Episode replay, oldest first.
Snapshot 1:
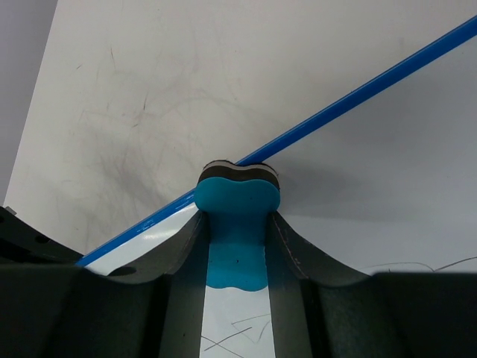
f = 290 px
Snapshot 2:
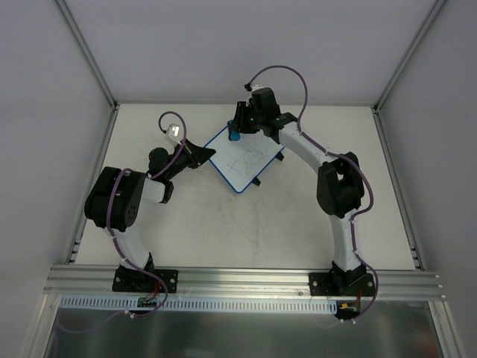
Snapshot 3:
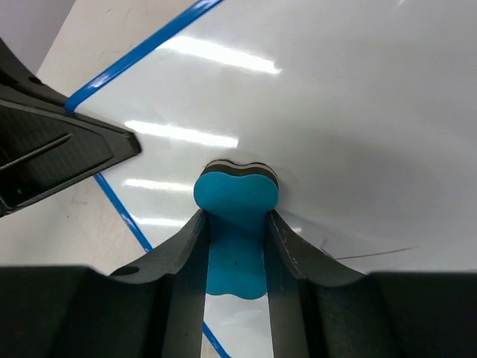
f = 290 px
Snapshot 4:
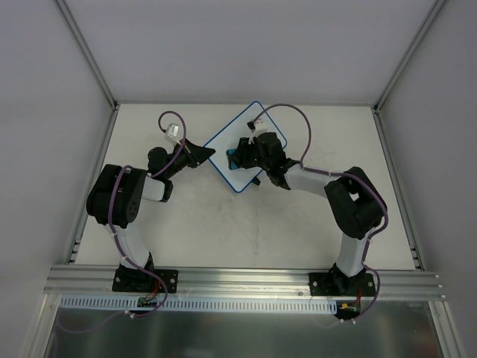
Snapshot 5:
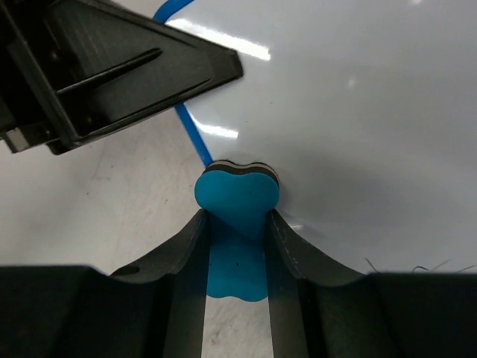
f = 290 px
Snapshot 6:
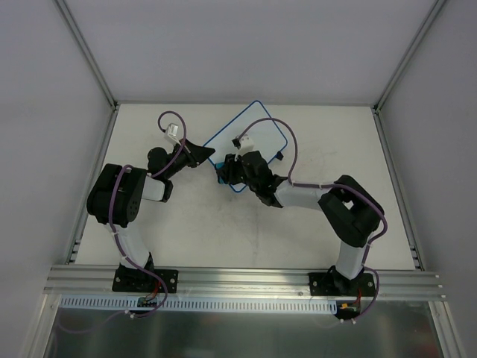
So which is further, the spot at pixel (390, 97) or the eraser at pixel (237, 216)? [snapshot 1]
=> the spot at pixel (390, 97)
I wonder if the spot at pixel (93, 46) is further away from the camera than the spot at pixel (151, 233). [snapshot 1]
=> yes
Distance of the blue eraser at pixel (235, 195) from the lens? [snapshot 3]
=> 136 millimetres
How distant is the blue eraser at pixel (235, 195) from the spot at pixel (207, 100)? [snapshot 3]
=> 49 millimetres
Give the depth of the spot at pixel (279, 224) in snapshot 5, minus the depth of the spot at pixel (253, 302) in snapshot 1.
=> -80 millimetres
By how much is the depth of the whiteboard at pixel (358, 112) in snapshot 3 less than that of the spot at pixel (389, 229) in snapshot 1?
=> 117 millimetres
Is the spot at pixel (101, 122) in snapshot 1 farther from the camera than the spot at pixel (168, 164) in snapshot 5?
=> yes
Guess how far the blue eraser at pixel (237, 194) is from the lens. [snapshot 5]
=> 137 millimetres
